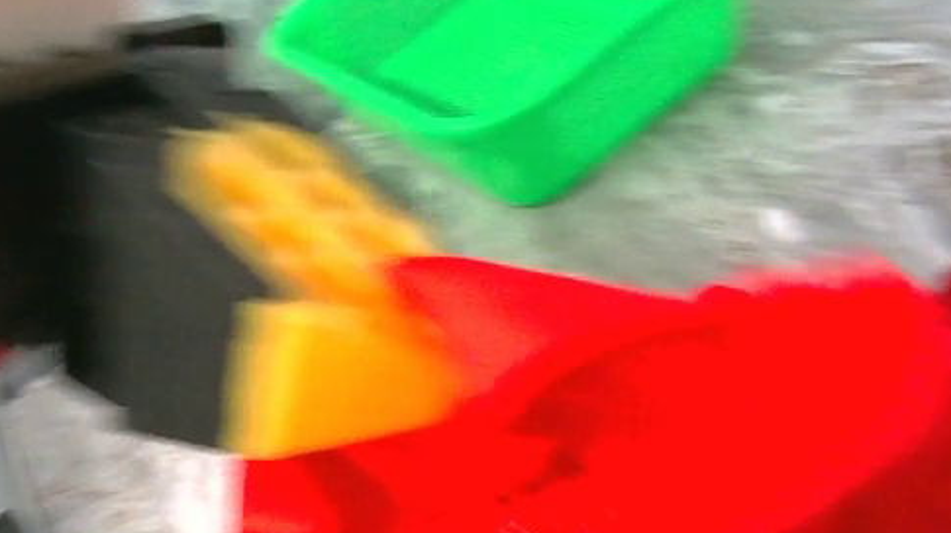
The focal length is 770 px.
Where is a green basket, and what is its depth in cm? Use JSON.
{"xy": [514, 40], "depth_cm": 66.0}
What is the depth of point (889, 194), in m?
0.392
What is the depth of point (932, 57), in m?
0.437
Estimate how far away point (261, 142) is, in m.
0.144
